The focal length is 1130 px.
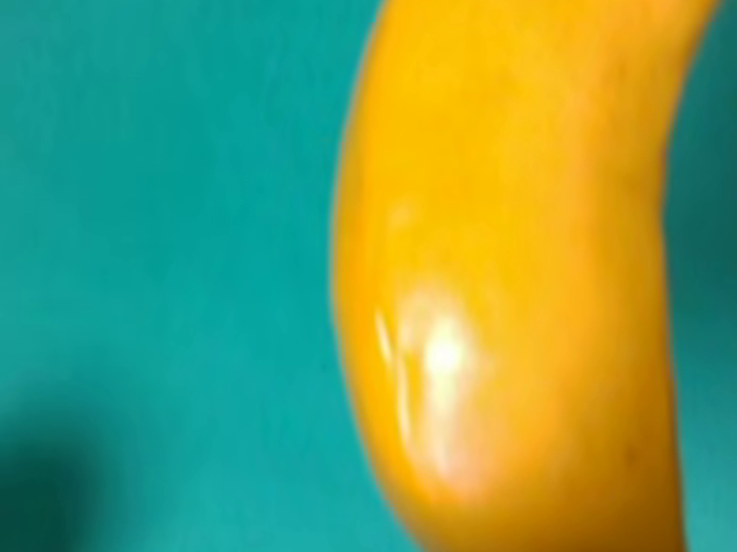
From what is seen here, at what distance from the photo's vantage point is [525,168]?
0.095 meters

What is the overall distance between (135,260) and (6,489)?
70 mm

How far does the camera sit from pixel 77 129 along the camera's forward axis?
326mm

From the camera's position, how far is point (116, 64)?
0.328 meters

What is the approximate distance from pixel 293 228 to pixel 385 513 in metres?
0.082

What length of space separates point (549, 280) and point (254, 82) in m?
0.242

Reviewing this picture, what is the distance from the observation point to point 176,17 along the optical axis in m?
0.328

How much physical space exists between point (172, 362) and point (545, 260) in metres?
0.233

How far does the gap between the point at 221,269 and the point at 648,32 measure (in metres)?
0.229

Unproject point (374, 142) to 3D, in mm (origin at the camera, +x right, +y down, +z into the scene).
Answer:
(0, -12, 100)

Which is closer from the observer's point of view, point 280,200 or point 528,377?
point 528,377

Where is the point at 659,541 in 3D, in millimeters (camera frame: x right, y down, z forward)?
(25, 23, 98)

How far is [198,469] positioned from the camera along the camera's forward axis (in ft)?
1.017

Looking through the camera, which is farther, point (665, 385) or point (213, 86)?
point (213, 86)

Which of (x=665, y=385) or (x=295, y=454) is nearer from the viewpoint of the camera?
(x=665, y=385)

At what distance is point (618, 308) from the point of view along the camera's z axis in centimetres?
9.5

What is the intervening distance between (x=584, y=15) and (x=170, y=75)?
0.243 m

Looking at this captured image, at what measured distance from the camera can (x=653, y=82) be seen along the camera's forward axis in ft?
0.328

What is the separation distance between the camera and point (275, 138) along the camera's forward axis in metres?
0.322

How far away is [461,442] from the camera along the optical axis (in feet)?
0.309

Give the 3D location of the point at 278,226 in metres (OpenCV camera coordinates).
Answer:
(-0.025, -0.014, 0.318)
